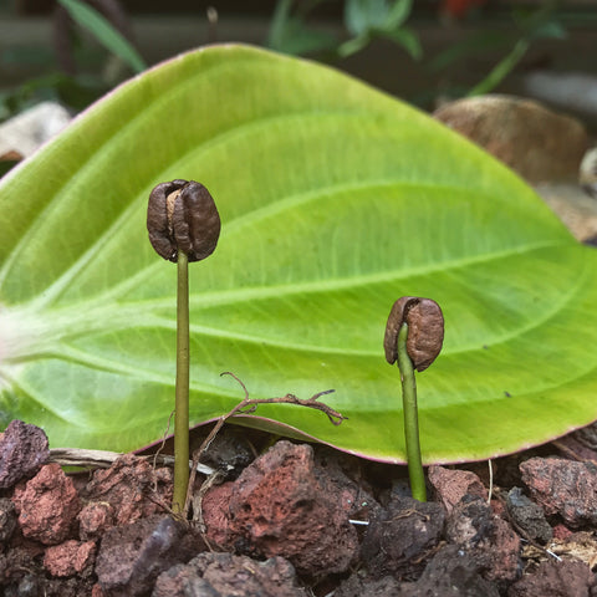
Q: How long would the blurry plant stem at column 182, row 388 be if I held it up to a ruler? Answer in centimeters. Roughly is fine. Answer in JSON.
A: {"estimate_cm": 4}
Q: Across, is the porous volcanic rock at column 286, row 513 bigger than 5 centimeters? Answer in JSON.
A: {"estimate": false}
